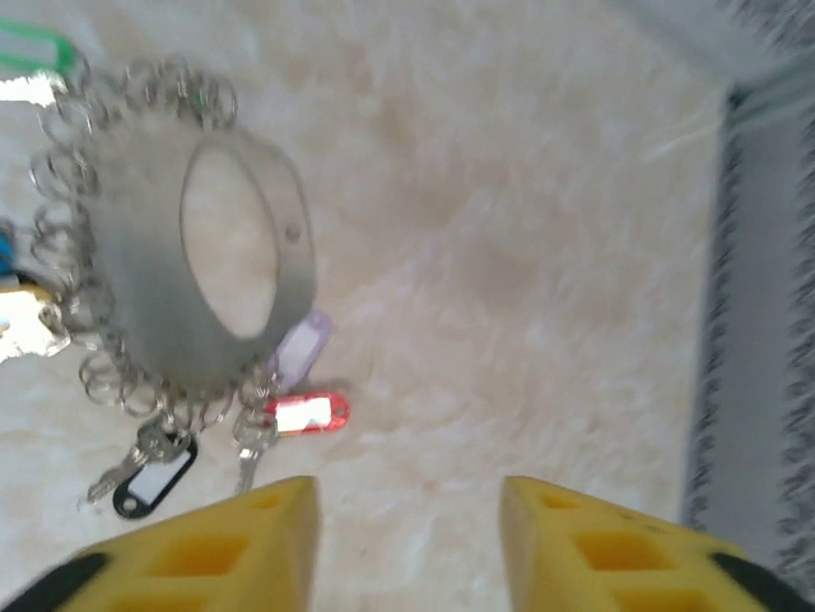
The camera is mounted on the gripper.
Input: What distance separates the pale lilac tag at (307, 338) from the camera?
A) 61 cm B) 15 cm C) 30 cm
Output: C
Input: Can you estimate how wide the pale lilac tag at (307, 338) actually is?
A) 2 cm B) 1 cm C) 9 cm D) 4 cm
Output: A
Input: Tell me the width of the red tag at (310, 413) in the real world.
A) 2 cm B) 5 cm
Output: A
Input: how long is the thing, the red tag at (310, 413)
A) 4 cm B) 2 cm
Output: A
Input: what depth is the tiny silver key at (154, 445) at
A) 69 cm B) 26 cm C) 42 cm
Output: B
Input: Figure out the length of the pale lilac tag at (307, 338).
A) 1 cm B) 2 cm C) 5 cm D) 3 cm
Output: C
